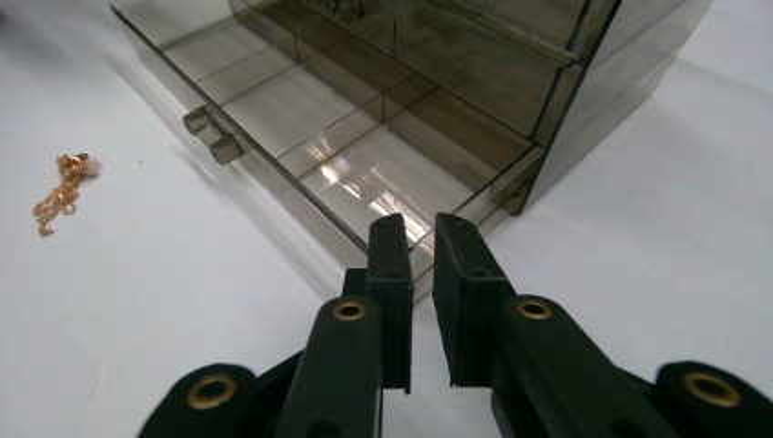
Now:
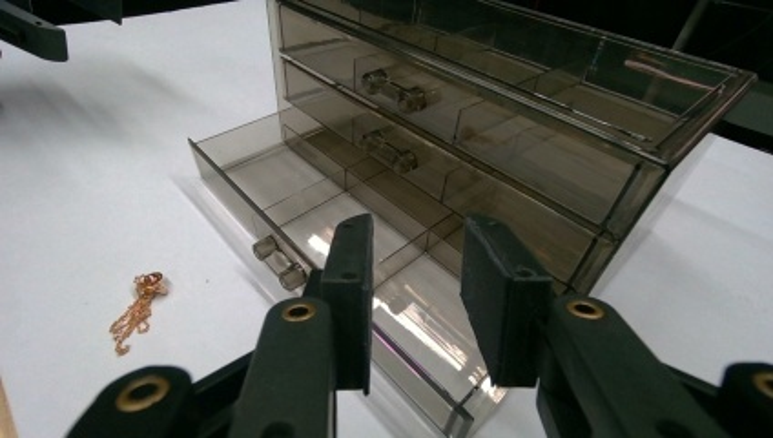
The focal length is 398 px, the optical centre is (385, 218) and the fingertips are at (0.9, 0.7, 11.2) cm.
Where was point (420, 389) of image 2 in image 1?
[346, 247]
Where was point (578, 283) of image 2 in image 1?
[542, 136]
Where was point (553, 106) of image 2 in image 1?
out of view
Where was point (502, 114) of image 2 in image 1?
out of view
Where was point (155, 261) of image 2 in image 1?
[83, 142]
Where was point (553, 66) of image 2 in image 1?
out of view
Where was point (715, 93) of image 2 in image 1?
out of view
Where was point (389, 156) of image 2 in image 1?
[330, 1]
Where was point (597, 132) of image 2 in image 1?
out of view
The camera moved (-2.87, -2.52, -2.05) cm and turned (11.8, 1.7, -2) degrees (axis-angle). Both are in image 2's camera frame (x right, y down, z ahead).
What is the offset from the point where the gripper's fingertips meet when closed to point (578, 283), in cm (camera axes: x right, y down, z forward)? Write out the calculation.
Same point in image 1: (542, 136)
Lens distortion: small
Without the rotation = (542, 136) rotated by (-11.8, -1.7, 2) degrees = (527, 225)
Parallax in y = 225 − 283 = -58 px
Pixels from centre = 225 − 218 = 7 px
Depth = (focal length × move down − pixels from centre × move ahead) ÷ parallax = (398 × (-2.52) − 7 × (-2.05)) ÷ (-58) = (-1002.96 − (-14.35)) ÷ (-58) = -988.61 ÷ (-58) = 17.0 cm
Right of the camera = (x − centre x) × depth ÷ focal length = (578 − 385) × 17.0 ÷ 398 = 8.2 cm
Down from the camera = (y − centre y) × depth ÷ focal length = (283 − 218) × 17.0 ÷ 398 = 2.8 cm
From the fingertips = (right, down, depth) − fingertips = (8.2, 2.8, 17.0) − (0.9, 0.7, 11.2) = (7.3, 2.1, 5.8) cm
Would closing now pinch that exact spot? no
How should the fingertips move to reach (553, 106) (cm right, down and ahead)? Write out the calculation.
Same point in image 1: out of view, so can't triangulate
Estimated depth ≈ 14.2 cm
Right of the camera = (x − centre x) × depth ÷ focal length = (553 − 385) × 14.2 ÷ 398 = 6.0 cm
Down from the camera = (y − centre y) × depth ÷ focal length = (106 − 218) × 14.2 ÷ 398 = -4.0 cm
From the fingertips = (right, down, depth) − fingertips = (6.0, -4.0, 14.2) − (0.9, 0.7, 11.2) = (5.1, -4.7, 3.0) cm
Would closing now pinch that exact spot? no
